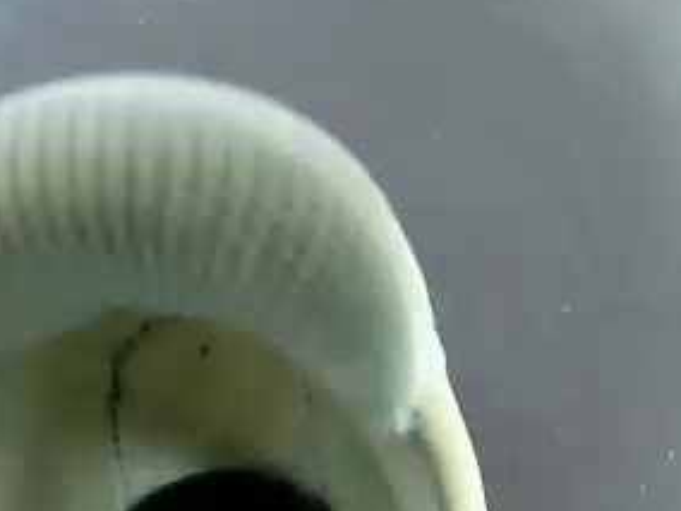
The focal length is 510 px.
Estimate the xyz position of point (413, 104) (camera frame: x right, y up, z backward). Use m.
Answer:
(0.028, 0.055, -0.178)

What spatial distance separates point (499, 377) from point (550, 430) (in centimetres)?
2.5

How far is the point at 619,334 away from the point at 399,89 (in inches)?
4.55

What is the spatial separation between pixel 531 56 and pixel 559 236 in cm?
8.7

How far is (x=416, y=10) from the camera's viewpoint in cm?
19.9

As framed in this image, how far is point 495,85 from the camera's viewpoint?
0.191 metres

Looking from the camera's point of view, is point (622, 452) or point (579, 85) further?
point (579, 85)

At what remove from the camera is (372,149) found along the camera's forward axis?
0.550 feet

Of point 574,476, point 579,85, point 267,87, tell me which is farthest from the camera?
point 579,85

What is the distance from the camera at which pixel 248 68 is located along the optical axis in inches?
6.76

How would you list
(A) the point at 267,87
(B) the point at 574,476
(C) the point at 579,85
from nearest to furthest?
(B) the point at 574,476
(A) the point at 267,87
(C) the point at 579,85

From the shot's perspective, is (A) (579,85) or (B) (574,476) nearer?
(B) (574,476)

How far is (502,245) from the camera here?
0.165 meters

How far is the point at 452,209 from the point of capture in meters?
0.166

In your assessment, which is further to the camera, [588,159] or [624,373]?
[588,159]

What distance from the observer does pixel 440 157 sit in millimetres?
172

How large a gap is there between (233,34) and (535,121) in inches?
4.64

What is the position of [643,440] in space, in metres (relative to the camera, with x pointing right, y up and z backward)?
(0.116, -0.056, -0.154)

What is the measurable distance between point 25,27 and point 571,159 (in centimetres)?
22.1

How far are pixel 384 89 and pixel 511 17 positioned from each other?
0.092 m

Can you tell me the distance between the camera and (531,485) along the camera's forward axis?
14.0 cm

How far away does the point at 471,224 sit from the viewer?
6.50 inches

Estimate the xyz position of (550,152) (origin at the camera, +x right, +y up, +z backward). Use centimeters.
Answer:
(8.3, 4.3, -18.5)
